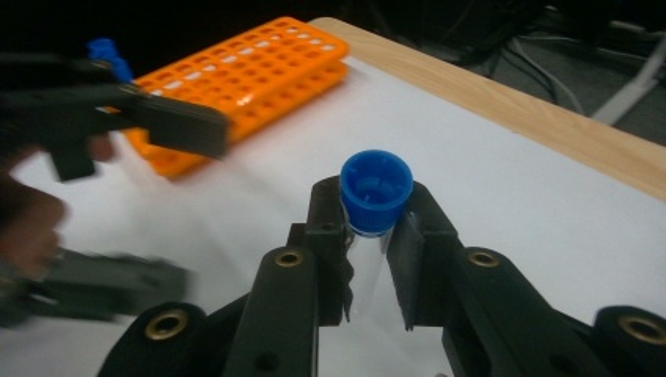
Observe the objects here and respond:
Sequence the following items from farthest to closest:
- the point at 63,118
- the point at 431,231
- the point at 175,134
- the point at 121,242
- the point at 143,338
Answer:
the point at 121,242 > the point at 175,134 > the point at 63,118 > the point at 431,231 > the point at 143,338

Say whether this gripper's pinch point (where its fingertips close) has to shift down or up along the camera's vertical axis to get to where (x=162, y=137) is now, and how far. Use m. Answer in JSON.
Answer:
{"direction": "up", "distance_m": 0.031}

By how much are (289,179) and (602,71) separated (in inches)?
67.23

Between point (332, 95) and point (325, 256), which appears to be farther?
point (332, 95)

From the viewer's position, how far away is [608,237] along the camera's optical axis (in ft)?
0.817

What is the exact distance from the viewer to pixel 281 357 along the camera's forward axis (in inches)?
1.83

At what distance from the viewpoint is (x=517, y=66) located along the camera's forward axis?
60.01 inches

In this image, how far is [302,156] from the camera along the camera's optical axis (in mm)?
335

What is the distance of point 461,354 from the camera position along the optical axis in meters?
0.067

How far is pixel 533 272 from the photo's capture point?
0.778ft

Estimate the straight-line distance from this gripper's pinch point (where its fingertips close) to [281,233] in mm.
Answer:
175

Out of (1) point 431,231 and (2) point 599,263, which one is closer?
(1) point 431,231

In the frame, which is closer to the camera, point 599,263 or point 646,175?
point 599,263

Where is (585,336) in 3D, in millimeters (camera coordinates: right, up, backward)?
(44, -26, -59)

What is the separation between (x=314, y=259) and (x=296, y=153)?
276 mm

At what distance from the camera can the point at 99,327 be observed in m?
0.238

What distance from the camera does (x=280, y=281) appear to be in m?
0.063

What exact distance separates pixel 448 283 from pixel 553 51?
1920mm

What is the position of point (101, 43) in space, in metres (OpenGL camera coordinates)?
(-0.183, 0.115, -0.269)

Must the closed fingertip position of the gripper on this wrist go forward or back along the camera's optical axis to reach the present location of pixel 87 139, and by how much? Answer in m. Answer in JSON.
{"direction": "forward", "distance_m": 0.033}

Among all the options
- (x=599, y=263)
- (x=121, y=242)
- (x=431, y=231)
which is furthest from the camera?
(x=121, y=242)

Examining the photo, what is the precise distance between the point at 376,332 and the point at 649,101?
5.363ft

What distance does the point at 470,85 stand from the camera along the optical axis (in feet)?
1.389

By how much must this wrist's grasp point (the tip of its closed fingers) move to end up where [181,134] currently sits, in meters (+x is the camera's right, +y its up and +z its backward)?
(-0.080, 0.032, -0.049)

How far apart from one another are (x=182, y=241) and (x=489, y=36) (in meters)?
1.625

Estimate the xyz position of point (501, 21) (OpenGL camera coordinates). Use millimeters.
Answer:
(755, 744, -1511)

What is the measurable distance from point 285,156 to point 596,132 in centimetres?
32.0
